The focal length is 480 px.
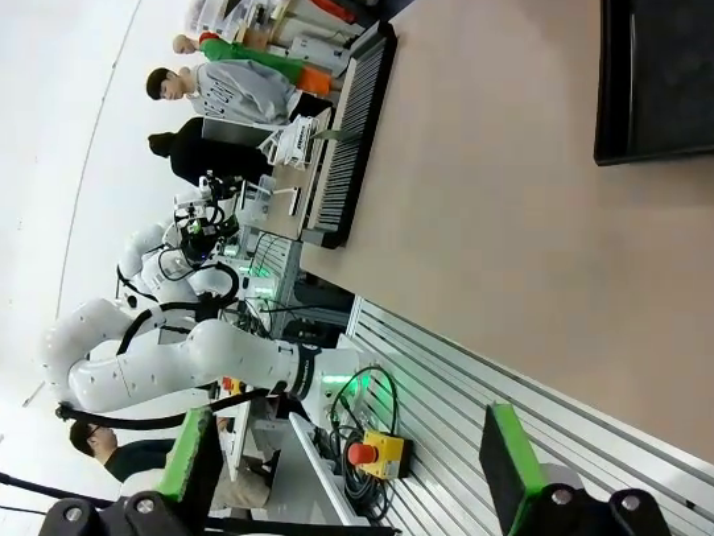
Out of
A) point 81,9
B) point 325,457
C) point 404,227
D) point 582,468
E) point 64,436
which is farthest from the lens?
point 81,9

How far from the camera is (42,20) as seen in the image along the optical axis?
3.943 meters

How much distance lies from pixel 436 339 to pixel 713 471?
55.7 centimetres

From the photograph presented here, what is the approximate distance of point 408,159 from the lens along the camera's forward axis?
2.416 ft

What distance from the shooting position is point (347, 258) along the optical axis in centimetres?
89.3

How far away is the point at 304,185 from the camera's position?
2127 mm

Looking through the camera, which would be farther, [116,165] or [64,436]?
[116,165]

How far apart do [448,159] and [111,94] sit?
5.121 metres

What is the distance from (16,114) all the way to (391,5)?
4.099m

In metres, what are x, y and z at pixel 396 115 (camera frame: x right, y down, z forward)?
(0.072, -0.274, 0.824)

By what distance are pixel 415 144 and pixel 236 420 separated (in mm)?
1820

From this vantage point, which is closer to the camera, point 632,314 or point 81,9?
point 632,314

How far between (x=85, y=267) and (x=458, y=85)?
519.0cm

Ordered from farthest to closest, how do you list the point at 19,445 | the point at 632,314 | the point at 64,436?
the point at 64,436, the point at 19,445, the point at 632,314

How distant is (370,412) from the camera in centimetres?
98.7

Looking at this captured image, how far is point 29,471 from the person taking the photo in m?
2.885

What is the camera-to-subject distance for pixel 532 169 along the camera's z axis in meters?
0.450

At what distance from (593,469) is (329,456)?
760 millimetres

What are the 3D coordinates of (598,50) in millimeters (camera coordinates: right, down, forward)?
(229, -205, 376)

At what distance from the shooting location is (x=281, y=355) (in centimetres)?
101.1

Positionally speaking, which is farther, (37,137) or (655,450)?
(37,137)

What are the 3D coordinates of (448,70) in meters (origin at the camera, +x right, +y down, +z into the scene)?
(0.139, -0.298, 0.670)

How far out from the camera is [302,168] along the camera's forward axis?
7.283 feet
